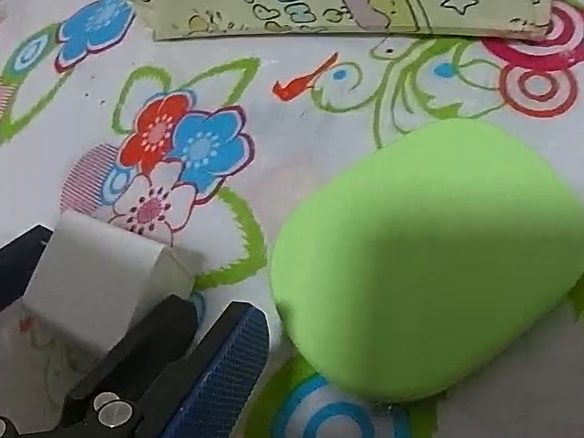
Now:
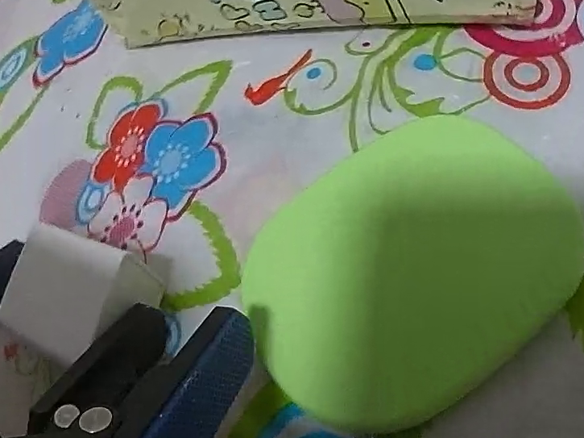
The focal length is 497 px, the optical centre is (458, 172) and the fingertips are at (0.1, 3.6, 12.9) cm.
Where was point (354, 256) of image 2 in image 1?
[376, 242]
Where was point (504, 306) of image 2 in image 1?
[514, 290]
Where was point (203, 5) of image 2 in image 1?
[236, 4]
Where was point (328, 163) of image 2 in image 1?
[353, 158]
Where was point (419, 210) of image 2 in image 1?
[434, 206]
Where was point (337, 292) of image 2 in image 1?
[359, 274]
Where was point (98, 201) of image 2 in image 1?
[124, 183]
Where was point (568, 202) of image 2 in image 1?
[571, 203]
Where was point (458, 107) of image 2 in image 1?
[475, 112]
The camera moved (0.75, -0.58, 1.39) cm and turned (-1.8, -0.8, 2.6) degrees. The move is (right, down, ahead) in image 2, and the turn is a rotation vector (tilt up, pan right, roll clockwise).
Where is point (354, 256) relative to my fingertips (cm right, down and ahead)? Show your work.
Match in image 1: (376, 242)
Lens distortion: too large to triangulate
Depth by eye ≈ 12.7 cm
Right of the camera = (x − centre x) × depth / focal length = (354 − 458) × 12.7 / 497 = -2.7 cm
Down from the camera = (y − centre y) × depth / focal length = (256 − 172) × 12.7 / 497 = 2.1 cm
Offset = (right, down, depth) − fingertips = (-2.7, 2.1, 12.7) − (0.1, 3.6, 12.9) = (-2.8, -1.5, -0.2) cm
Would closing now pinch that exact spot? maybe
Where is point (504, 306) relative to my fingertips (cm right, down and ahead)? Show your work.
Match in image 1: (514, 290)
Lens distortion: small
Corrected for the turn = (514, 290) rotated by (1.8, 0.8, -2.6) degrees = (526, 271)
Shift in y = 271 − 306 = -35 px
Pixels from centre = 271 − 172 = 99 px
Depth = (focal length × move down − pixels from centre × move ahead) / shift = (497 × (-0.58) − 99 × 1.39) / (-35) = (-288.26 − 137.61) / (-35) = -425.87 / (-35) = 12.2 cm
Right of the camera = (x − centre x) × depth / focal length = (504 − 458) × 12.2 / 497 = 1.1 cm
Down from the camera = (y − centre y) × depth / focal length = (306 − 172) × 12.2 / 497 = 3.3 cm
Offset = (right, down, depth) − fingertips = (1.1, 3.3, 12.2) − (0.1, 3.6, 12.9) = (1.0, -0.3, -0.7) cm
Would closing now pinch that exact spot? yes
